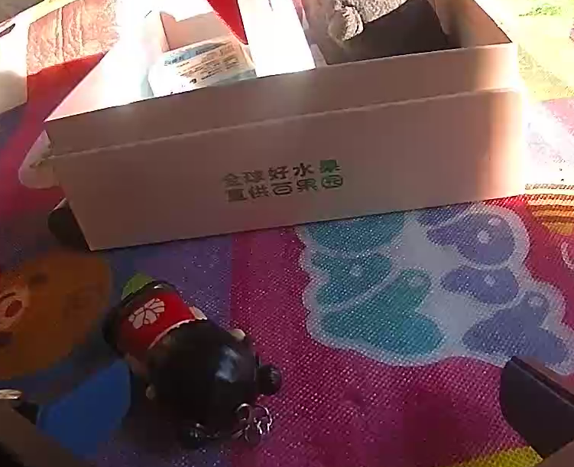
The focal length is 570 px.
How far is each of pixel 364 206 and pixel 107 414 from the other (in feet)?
0.499

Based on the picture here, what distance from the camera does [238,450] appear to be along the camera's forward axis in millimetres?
163

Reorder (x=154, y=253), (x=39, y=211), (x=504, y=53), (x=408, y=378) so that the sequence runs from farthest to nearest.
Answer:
(x=39, y=211)
(x=154, y=253)
(x=504, y=53)
(x=408, y=378)

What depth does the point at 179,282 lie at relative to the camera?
0.768 ft

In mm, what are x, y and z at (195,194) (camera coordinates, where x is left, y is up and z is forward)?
(39, 16, 239)

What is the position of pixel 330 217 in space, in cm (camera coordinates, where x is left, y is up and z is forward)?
(-1.8, 0.7, 24.1)

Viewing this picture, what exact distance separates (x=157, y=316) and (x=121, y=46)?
19.7 centimetres

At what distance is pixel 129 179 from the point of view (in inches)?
9.29

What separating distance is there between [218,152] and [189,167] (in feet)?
0.048

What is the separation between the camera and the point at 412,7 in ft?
0.936

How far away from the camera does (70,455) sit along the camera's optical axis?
7.3 centimetres

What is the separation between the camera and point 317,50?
28.6 cm

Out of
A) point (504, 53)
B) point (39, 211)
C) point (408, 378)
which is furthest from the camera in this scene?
point (39, 211)

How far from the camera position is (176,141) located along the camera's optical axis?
22.3cm

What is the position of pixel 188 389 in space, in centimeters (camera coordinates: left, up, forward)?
(2.9, -4.5, 15.9)

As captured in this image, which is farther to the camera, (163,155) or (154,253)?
(154,253)

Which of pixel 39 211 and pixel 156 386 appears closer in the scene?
pixel 156 386

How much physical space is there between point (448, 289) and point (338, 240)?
0.054 meters

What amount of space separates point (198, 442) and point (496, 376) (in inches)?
3.71

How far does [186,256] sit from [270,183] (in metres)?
0.050

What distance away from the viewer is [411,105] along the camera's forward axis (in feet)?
0.682

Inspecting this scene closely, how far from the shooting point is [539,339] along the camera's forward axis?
0.170 m

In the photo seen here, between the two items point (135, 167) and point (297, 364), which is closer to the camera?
point (297, 364)
